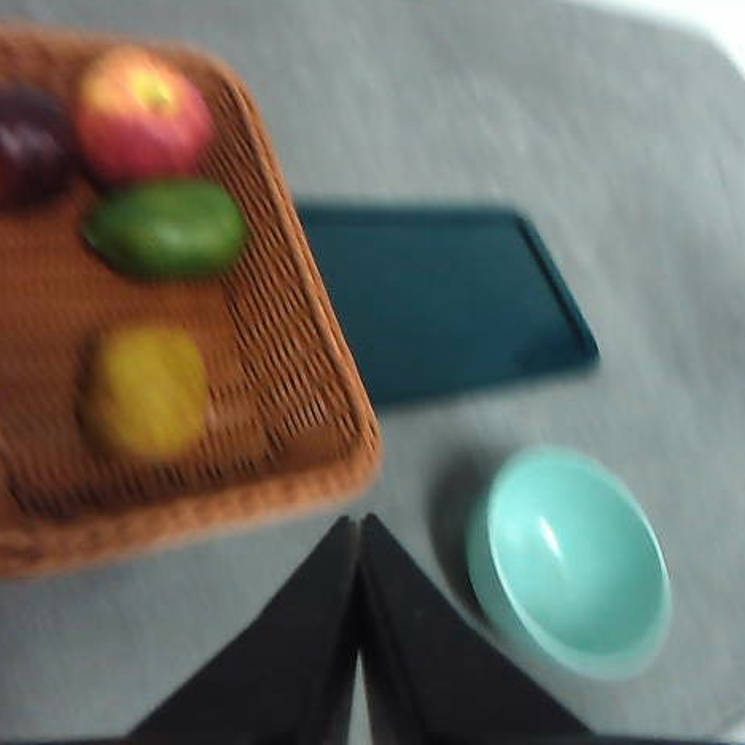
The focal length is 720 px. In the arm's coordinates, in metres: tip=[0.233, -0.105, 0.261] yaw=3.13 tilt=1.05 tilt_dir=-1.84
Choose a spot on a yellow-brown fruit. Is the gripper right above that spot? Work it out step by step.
Yellow-brown fruit: pixel (147, 393)
Going straight down, the gripper lands: below the picture
Error right in the picture ≈ -0.027 m
Error up in the picture ≈ 0.133 m
Picture right, in the arm's axes = (cos(yaw), sin(yaw)) = (cos(3.13), sin(3.13)) = (-1.000, 0.012)
Picture up, in the arm's axes = (-sin(yaw), cos(yaw)) = (-0.012, -1.000)
Move = error right · picture right + error up · picture up = -0.027 · (-1.000, 0.012) + 0.133 · (-0.012, -1.000) = (0.025, -0.133) m
New position = tip + move = (0.233, -0.105) + (0.025, -0.133) = (0.258, -0.238) m
Distance to move = √(0.025² + (-0.133)²) = 0.135 m
Lined up (within 0.02 m)? 0.135 ≥ 0.02, so no
